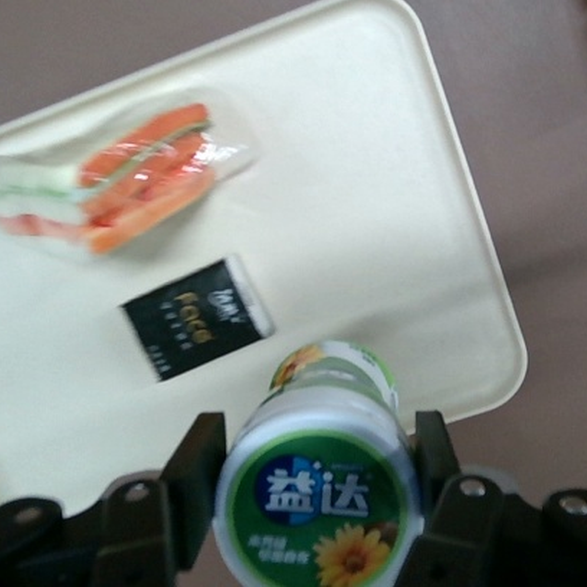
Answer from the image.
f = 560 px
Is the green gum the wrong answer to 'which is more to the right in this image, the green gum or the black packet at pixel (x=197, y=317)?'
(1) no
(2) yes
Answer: (1)
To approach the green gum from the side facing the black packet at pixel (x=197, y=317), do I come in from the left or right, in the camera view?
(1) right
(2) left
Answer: (2)
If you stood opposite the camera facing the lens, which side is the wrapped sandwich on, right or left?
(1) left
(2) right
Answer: (2)
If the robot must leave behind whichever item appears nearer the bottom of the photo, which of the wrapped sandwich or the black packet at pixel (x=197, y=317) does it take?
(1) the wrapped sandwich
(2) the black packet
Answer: (1)
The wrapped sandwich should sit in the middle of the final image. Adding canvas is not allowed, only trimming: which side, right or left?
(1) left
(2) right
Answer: (2)
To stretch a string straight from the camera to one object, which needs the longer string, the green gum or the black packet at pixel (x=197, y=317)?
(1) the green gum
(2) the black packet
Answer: (2)
